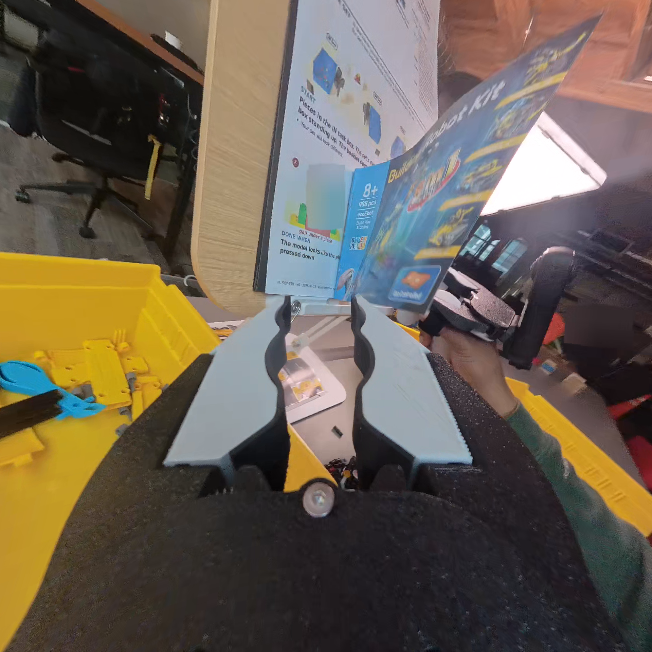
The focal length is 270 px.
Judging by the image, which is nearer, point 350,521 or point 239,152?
point 350,521

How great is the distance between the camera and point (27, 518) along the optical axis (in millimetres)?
175

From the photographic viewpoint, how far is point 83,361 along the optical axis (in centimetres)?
26.9

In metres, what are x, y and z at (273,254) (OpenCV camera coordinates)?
(-0.041, -0.055, 0.211)

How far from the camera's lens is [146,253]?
1792 mm

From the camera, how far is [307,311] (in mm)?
240

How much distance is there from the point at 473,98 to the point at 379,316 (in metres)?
0.202

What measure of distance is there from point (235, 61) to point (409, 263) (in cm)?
17.6

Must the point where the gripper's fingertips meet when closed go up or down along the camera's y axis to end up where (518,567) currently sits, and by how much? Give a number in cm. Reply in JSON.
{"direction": "down", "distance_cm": 5.3}

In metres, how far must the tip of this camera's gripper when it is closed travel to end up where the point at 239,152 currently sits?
0.118

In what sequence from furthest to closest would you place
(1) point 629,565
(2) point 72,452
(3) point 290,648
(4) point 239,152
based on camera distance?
(1) point 629,565 → (2) point 72,452 → (4) point 239,152 → (3) point 290,648

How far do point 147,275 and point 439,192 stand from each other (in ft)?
0.940

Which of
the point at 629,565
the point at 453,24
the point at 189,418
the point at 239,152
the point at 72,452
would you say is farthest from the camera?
the point at 453,24

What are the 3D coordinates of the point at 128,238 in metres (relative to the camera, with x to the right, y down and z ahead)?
(-1.321, -0.584, 1.827)

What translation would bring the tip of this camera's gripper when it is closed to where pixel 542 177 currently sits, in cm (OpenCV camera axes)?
(39.3, -25.5, 34.4)

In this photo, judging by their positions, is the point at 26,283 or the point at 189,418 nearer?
the point at 189,418

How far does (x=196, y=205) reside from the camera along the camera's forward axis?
173mm

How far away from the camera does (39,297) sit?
230 mm

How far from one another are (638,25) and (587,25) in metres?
3.957

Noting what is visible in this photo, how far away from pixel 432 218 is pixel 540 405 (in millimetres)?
636

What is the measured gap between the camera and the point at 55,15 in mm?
891

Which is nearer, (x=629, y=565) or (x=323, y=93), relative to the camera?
(x=323, y=93)

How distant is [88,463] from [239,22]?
323mm

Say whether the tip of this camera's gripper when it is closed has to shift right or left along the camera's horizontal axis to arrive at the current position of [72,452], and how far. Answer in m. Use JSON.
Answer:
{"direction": "left", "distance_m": 0.196}

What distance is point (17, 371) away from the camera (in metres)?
0.229

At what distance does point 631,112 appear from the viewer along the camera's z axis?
294.0 centimetres

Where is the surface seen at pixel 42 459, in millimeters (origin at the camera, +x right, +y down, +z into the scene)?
(-207, 98, 200)
